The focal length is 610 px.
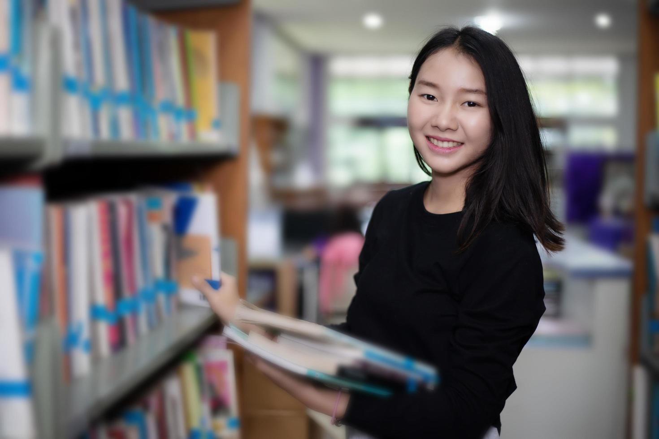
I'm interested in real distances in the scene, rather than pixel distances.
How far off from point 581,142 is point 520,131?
32.5 feet

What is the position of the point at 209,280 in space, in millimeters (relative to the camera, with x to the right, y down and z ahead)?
(-199, 101, 1017)

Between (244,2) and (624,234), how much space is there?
4.04 m

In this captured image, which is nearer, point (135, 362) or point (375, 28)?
point (135, 362)

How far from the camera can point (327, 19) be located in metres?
7.37

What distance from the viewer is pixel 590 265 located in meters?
2.70

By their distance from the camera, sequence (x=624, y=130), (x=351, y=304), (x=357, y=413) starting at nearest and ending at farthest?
(x=357, y=413), (x=351, y=304), (x=624, y=130)

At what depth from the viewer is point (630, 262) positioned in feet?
8.79

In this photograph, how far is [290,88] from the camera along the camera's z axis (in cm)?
905

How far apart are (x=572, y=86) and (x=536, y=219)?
32.1ft

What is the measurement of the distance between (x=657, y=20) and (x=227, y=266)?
179 cm

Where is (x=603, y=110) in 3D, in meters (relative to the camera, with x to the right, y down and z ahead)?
(4.41, -1.76, 9.88)

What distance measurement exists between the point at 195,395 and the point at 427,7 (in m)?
4.52

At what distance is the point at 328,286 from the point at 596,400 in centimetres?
198

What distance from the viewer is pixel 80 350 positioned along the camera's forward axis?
3.78 feet

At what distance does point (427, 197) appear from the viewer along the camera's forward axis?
1133 mm

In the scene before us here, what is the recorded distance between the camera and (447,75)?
972 mm

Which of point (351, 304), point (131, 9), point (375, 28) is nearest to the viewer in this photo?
point (351, 304)

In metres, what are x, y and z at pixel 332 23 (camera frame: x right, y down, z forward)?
(0.04, -2.43, 7.58)

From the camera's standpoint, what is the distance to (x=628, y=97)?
9.64 m

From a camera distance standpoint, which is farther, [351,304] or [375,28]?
[375,28]

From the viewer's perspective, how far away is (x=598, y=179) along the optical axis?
4.93 meters

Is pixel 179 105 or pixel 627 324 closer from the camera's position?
pixel 179 105
